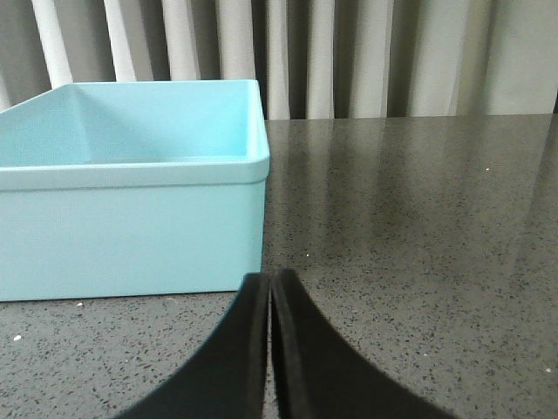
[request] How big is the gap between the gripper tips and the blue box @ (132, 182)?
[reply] 0.170 m.
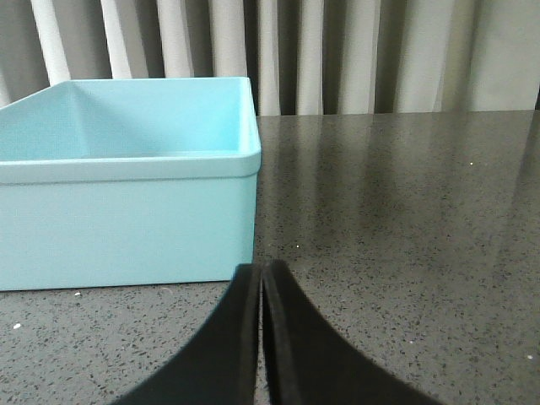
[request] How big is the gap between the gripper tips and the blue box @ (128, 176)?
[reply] 0.171 m.
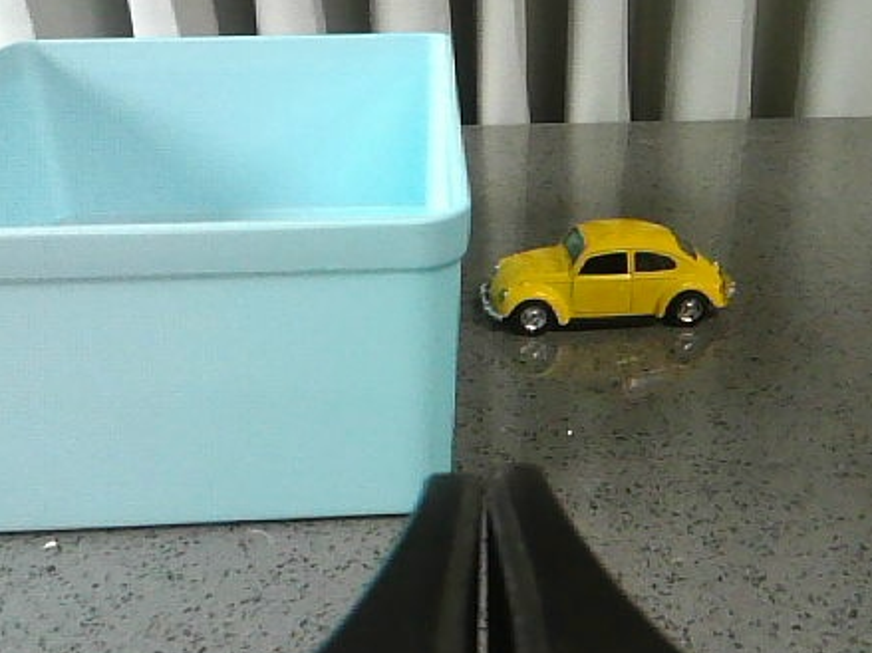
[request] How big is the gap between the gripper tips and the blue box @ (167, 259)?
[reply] 0.170 m.
